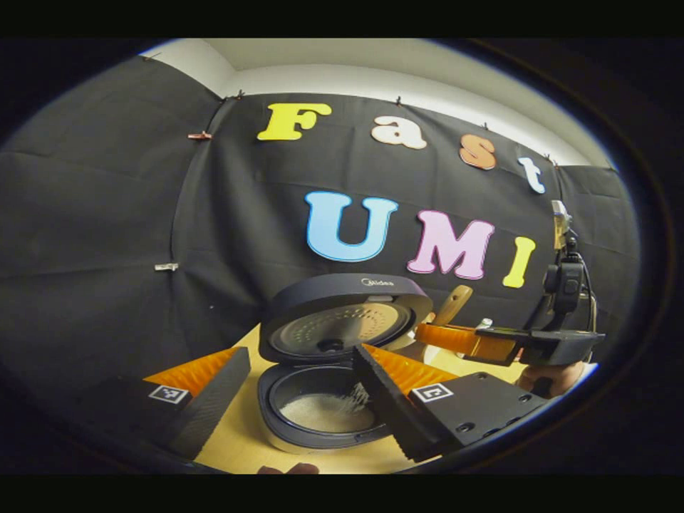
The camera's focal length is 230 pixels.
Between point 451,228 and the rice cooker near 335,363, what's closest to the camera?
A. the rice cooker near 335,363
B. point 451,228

A.

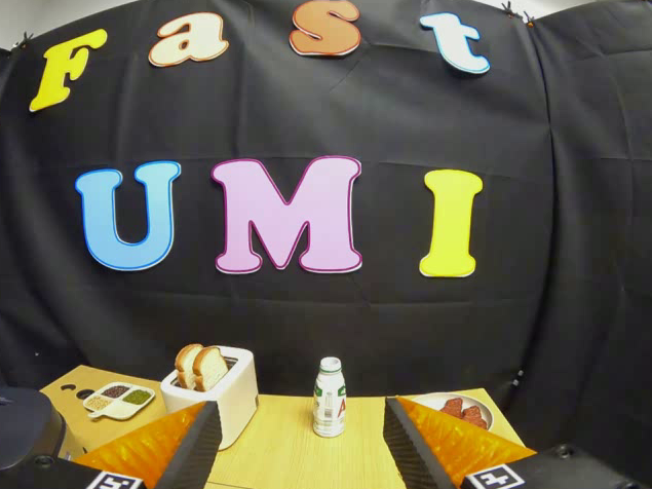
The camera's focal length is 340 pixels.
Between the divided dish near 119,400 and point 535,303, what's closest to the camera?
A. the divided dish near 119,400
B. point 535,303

A.

